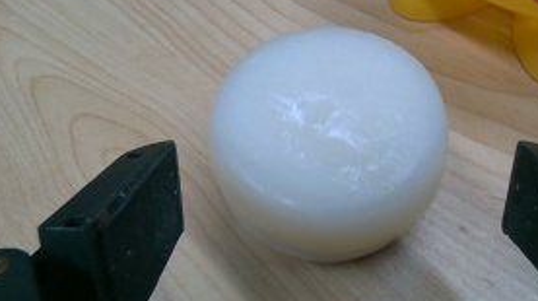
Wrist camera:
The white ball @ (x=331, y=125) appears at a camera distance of 10.4 centimetres.
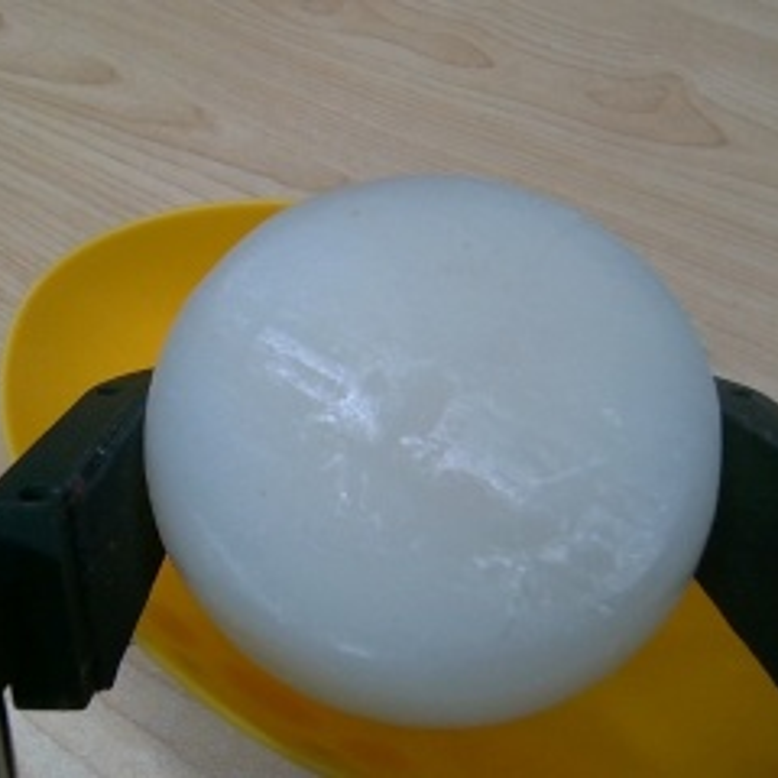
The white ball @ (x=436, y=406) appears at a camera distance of 7.1 centimetres.
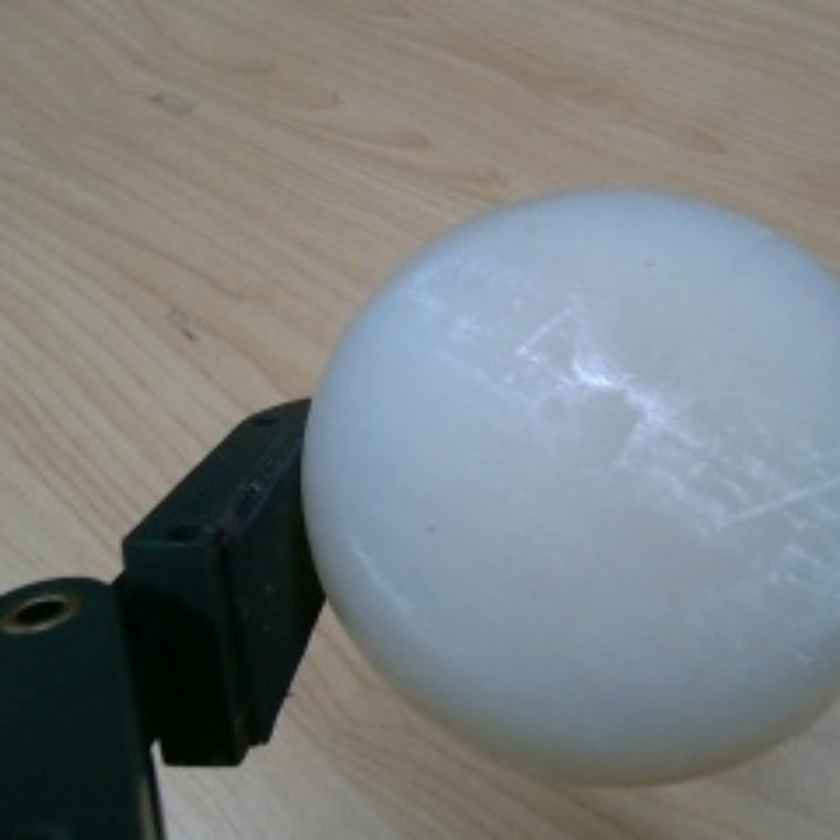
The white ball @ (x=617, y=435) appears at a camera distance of 7.1 centimetres.
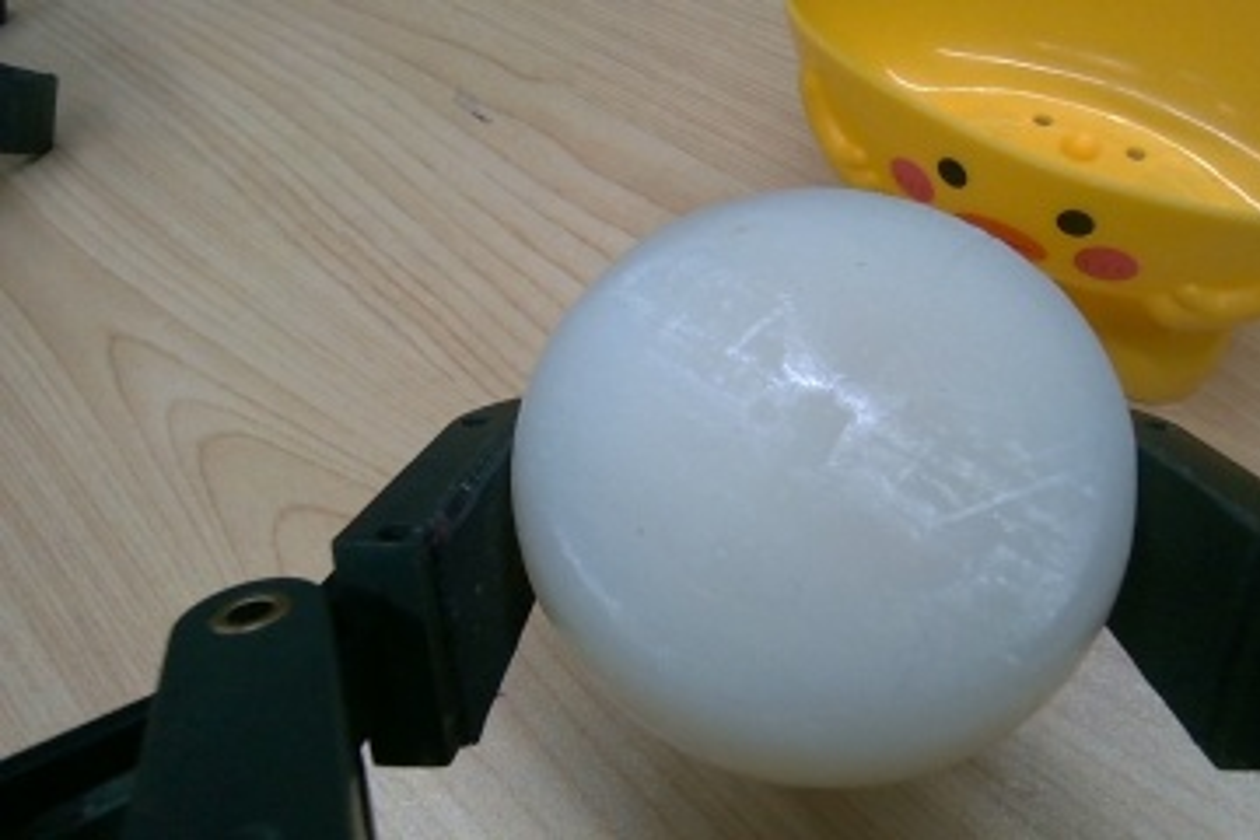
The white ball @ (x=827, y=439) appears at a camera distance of 7.1 centimetres.
